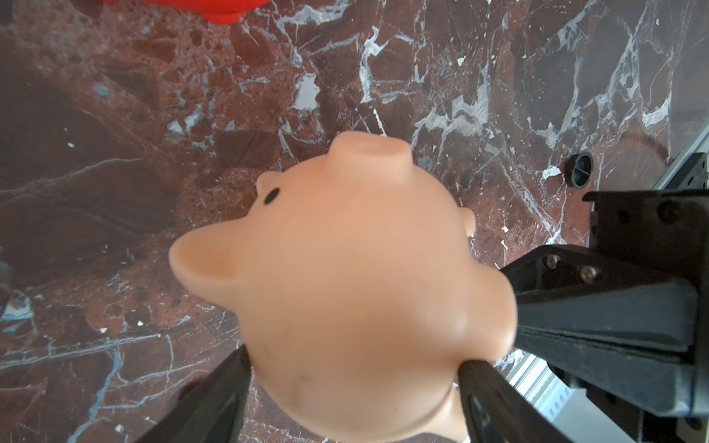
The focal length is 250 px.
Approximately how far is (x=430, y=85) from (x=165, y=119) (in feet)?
0.54

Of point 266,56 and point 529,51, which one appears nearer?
point 266,56

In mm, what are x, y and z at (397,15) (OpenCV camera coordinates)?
(29, -123, 159)

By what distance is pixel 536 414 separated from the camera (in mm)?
63

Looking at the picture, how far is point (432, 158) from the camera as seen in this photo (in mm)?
189

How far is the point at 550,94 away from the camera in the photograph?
224mm

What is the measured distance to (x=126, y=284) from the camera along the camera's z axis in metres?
0.13

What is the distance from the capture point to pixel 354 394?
7.1cm

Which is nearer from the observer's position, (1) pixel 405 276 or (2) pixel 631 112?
(1) pixel 405 276

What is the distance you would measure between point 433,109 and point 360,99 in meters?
0.06

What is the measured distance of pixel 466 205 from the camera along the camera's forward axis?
0.21 m

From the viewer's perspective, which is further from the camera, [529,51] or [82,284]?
[529,51]

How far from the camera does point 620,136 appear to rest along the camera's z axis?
27.7 centimetres

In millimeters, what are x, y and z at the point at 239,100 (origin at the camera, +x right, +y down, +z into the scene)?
(-61, -61, 135)

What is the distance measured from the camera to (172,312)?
141mm

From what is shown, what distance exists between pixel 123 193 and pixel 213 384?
10.5 centimetres

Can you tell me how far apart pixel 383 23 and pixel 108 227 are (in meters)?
0.19

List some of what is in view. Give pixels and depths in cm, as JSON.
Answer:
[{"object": "loose black plug", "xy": [580, 169], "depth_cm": 25.3}]
